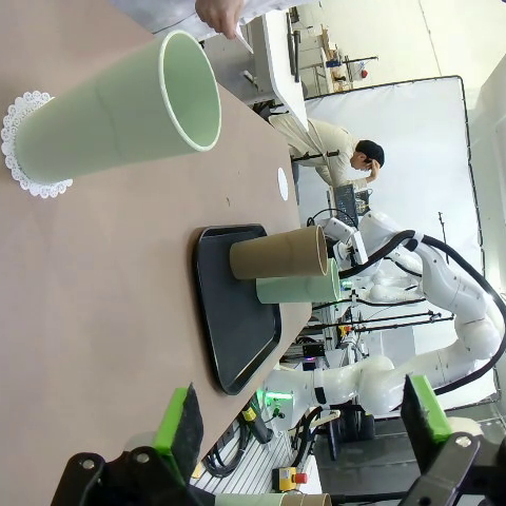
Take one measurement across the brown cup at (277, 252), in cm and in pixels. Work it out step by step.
Actual size ≈ 6.9 cm
Edge pixels: (277, 234), (279, 276)
Size in pixels = √((279 − 277)² + (276 − 234)²) = 42 px
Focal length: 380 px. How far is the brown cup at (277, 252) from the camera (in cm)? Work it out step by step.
Distance from the camera = focal length × actual size / size in pixels = 380 × 6.9 / 42 = 62.4 cm
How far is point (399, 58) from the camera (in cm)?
383.0
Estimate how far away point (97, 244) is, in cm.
33.2
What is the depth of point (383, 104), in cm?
339.4
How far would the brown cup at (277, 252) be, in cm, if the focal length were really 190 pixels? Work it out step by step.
Distance from the camera = focal length × actual size / size in pixels = 190 × 6.9 / 42 = 31.2 cm
